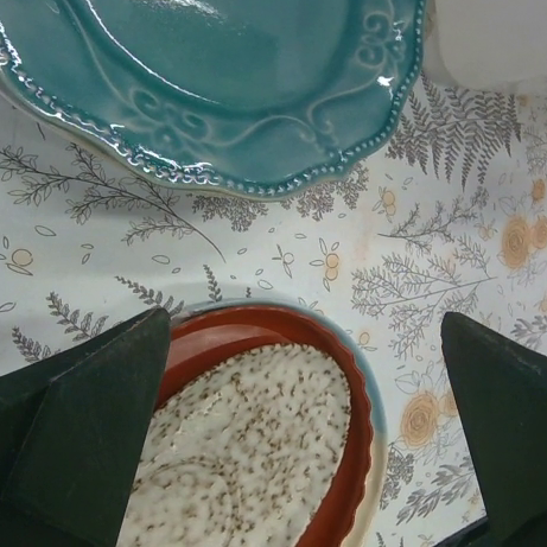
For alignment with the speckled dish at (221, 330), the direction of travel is left.
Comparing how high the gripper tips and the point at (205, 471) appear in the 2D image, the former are higher.
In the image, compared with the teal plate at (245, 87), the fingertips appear lower.
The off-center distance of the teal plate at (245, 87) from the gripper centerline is 2.5 centimetres left.
